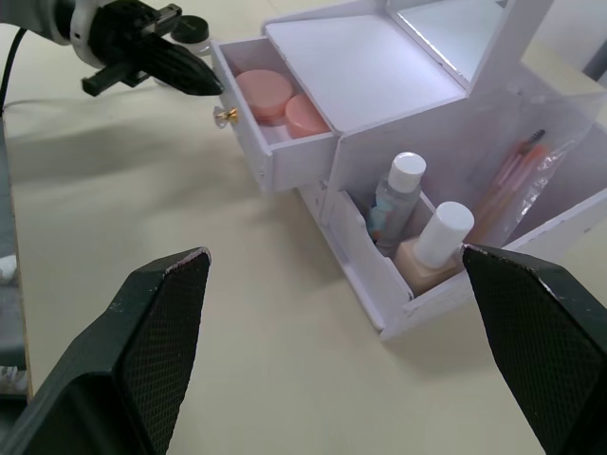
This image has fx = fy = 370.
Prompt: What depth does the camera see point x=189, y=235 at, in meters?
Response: Depth: 0.338 m.

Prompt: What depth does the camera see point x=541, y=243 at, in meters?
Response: Depth: 0.259 m.

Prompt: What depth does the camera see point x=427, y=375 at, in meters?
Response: Depth: 0.289 m.

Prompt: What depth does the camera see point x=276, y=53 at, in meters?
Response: Depth: 0.346 m.

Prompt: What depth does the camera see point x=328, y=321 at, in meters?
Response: Depth: 0.307 m.

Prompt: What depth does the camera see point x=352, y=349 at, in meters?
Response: Depth: 0.296 m.

